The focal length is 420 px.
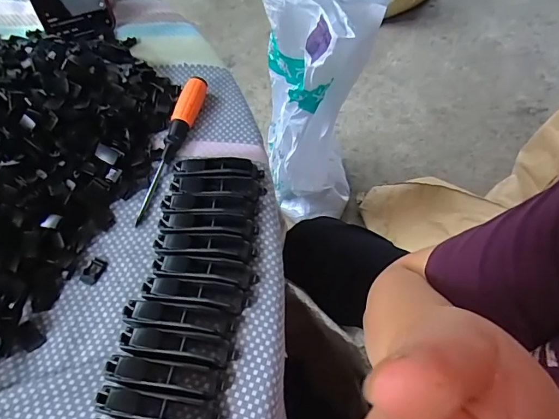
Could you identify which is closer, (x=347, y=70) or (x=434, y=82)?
(x=347, y=70)

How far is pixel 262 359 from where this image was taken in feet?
0.911

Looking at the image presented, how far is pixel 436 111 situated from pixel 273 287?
54.80 inches

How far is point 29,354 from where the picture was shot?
11.26 inches

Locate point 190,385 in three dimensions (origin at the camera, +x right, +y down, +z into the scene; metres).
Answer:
(-0.057, 0.112, 0.271)

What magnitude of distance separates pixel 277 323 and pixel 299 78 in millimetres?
810

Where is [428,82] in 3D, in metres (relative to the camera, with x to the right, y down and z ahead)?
(0.573, -0.489, 1.602)

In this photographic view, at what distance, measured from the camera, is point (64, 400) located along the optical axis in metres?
0.267

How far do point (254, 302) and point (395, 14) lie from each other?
1883 millimetres

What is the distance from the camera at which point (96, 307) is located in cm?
30.4

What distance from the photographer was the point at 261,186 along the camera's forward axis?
13.77 inches

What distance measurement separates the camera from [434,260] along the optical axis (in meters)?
0.306

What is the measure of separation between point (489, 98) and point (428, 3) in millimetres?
688

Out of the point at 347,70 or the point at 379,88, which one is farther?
the point at 379,88

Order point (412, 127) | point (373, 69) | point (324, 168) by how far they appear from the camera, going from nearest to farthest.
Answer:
point (324, 168) → point (412, 127) → point (373, 69)

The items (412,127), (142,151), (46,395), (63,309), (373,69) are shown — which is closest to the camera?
(46,395)

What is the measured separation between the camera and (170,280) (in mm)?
295

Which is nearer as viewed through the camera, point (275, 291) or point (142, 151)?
point (275, 291)

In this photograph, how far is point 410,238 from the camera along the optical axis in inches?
43.74

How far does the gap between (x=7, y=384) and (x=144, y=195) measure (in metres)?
0.161

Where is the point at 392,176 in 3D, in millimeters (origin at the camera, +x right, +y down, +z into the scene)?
(369, -110, 1366)

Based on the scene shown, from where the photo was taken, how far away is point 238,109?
40.9 centimetres
